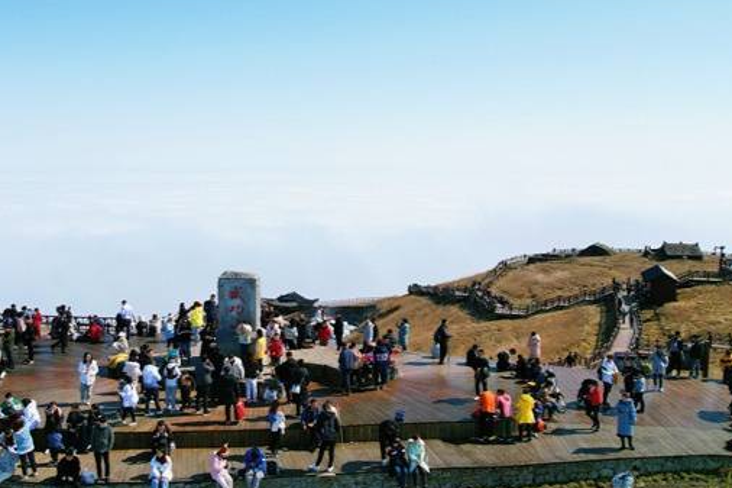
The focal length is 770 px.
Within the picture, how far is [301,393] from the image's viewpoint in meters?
19.8

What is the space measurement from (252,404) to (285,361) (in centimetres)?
151

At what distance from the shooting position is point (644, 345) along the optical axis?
39.6 meters

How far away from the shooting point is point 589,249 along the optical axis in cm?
7219

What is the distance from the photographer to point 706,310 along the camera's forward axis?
1798 inches

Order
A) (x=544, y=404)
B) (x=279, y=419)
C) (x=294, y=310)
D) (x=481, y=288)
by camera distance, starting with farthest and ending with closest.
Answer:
(x=481, y=288)
(x=294, y=310)
(x=544, y=404)
(x=279, y=419)

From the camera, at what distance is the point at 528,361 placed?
24158mm

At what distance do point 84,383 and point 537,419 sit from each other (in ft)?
39.7

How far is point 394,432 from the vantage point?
1781 cm

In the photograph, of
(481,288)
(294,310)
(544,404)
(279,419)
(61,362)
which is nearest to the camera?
(279,419)

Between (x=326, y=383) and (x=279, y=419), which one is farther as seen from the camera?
(x=326, y=383)

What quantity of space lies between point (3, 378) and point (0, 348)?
6.33 ft

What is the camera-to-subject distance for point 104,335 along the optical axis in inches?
1322

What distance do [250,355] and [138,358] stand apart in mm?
3258

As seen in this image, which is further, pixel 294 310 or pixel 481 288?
pixel 481 288

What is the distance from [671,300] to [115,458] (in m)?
38.2

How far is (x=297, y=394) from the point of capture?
66.8 ft

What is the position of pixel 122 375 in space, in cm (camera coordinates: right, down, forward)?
(-718, 389, 2242)

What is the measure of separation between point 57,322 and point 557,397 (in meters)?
18.5

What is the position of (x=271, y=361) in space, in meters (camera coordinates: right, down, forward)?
(-2.97, 3.65, 24.09)

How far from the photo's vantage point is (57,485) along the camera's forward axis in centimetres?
1657

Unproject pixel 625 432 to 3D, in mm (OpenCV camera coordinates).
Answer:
(6100, 4447, 19311)
